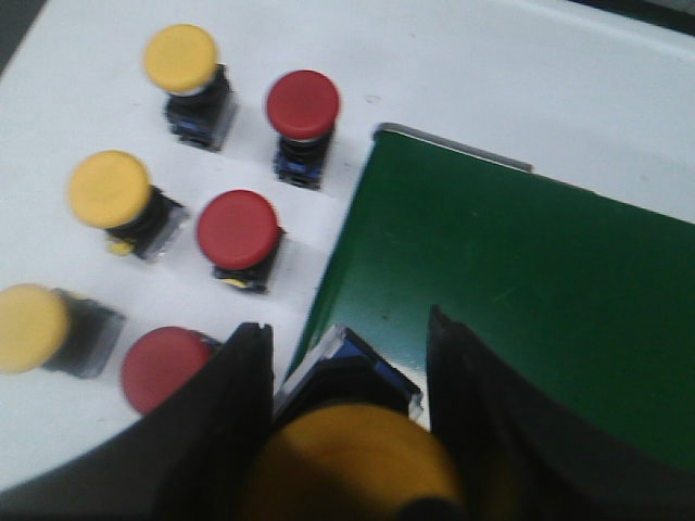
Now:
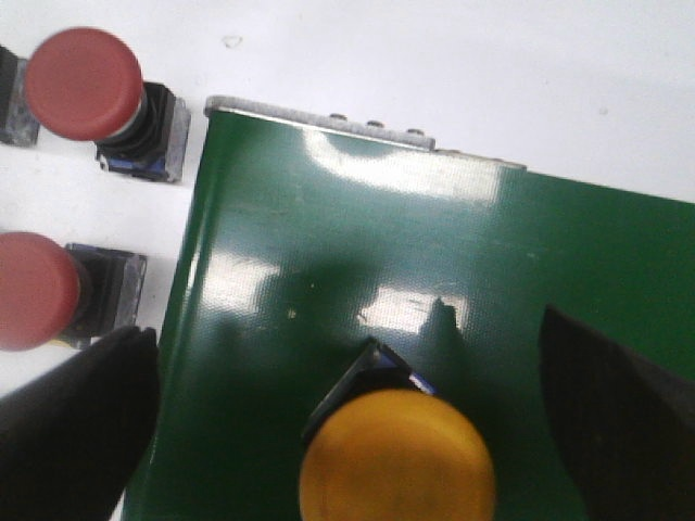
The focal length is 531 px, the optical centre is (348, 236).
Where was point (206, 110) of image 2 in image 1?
[377, 132]
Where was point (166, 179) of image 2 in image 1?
[315, 184]
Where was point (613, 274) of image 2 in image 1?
[650, 276]
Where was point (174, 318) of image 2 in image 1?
[340, 263]
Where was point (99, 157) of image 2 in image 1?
[276, 161]
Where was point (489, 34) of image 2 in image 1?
[558, 117]
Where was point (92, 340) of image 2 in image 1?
[250, 290]
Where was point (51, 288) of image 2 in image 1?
[265, 229]
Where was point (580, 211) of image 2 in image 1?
[629, 229]
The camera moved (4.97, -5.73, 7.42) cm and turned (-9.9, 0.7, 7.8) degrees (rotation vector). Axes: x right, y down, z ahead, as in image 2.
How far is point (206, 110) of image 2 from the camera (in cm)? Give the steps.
Match in image 1: (377, 132)
Lens distortion: small
Corrected for the turn = (377, 132) rotated by (9.9, -0.7, -7.8) degrees = (350, 30)
Disparity in x = 350 − 206 = 144 px
Pixels from centre = 350 − 348 = 2 px
Depth = (focal length × move right − pixels from centre × move ahead) / disparity = (531 × 4.97 − 2 × 7.42) / 144 = (2639.07 − 14.84) / 144 = 2624.23 / 144 = 18.2 cm
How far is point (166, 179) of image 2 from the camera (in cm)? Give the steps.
Match in image 1: (315, 184)
Lens distortion: small
Corrected for the turn = (315, 184) rotated by (9.9, -0.7, -7.8) degrees = (294, 95)
Disparity in x = 294 − 166 = 128 px
Pixels from centre = 294 − 348 = -54 px
Depth = (focal length × move right − pixels from centre × move ahead) / disparity = (531 × 4.97 − (-54) × 7.42) / 128 = (2639.07 − (-400.68)) / 128 = 3039.75 / 128 = 23.7 cm
